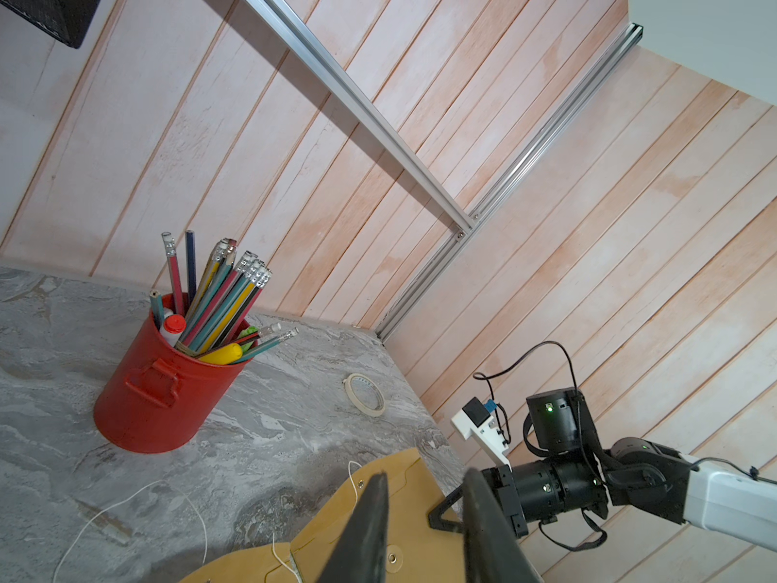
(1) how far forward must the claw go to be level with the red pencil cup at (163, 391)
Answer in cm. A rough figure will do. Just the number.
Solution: 15
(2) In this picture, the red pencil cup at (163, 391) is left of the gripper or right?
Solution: left
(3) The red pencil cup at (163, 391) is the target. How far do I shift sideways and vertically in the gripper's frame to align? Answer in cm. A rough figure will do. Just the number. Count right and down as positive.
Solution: [-22, 10]
